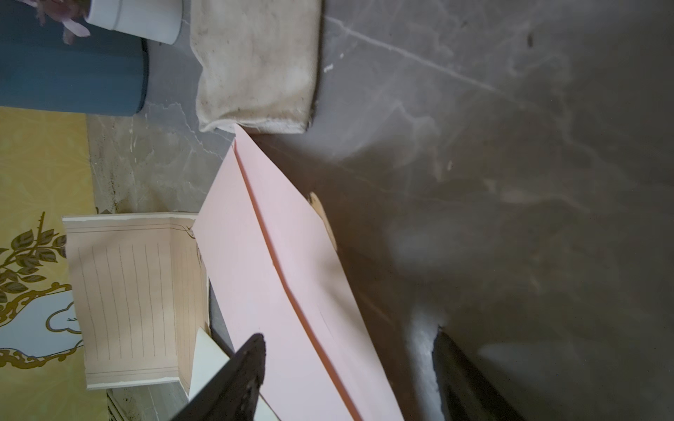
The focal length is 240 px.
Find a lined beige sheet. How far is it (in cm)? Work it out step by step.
Pixel: (141, 294)
Endpoints: (132, 218), (146, 383)
Size in the image = sqrt((146 - 132)^2 + (383 - 218)^2) = 166 px
Real size: about 18.0 cm
Depth = focal length * real size / size in the image = 240 * 18.0 / 166 = 26.0 cm
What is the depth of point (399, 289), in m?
0.108
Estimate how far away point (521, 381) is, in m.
0.083
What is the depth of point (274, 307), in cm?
15.4
